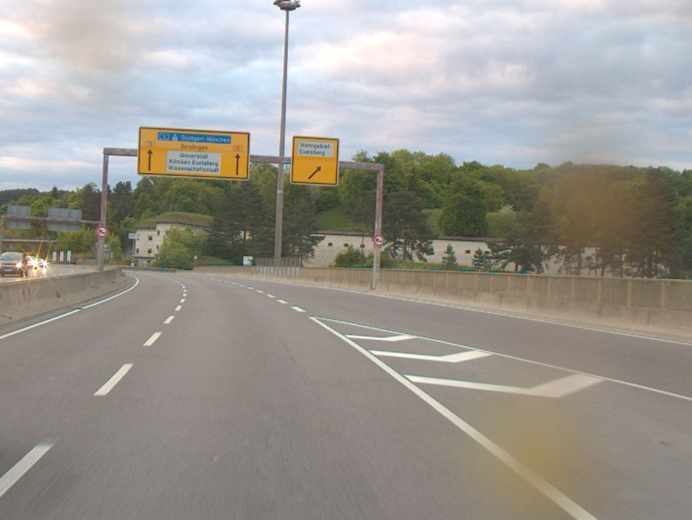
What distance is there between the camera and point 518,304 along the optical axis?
103 feet

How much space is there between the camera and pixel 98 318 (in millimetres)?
23046

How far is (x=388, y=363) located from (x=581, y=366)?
9.52ft

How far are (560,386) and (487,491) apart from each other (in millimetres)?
5761

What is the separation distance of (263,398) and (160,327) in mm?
10404

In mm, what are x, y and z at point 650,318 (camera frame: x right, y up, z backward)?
(7289, -1337, -23209)

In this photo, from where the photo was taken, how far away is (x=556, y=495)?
6472 mm

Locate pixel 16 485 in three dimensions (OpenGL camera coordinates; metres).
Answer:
(-2.28, -1.48, -6.41)

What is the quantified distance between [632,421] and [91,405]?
5.50 meters

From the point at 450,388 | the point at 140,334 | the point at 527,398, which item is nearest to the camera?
the point at 527,398

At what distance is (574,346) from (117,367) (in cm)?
888

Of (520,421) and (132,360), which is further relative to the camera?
(132,360)

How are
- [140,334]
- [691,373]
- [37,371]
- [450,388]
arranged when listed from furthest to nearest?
1. [140,334]
2. [691,373]
3. [37,371]
4. [450,388]

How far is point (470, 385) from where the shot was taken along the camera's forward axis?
11.9m

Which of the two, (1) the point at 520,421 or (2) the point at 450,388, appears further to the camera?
(2) the point at 450,388

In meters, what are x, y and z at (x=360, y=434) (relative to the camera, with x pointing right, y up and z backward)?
(0.13, -1.50, -8.58)

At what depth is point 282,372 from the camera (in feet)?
42.3

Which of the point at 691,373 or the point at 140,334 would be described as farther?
the point at 140,334

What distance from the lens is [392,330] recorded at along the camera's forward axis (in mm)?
20851

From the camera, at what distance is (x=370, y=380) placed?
12.3m

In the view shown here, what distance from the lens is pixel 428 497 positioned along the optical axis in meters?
6.33

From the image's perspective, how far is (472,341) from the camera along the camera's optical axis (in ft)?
60.6

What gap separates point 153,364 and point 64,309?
534 inches
